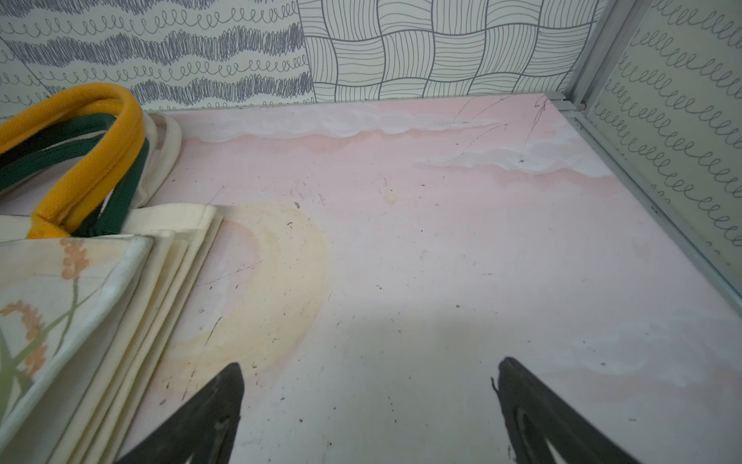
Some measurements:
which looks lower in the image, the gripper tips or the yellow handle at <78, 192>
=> The gripper tips.
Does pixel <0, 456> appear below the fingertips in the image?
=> Yes.
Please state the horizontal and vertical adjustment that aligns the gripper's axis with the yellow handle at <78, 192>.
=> 22.3 centimetres left, 2.1 centimetres up.
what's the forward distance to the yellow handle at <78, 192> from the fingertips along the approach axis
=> Roughly 12.4 centimetres.
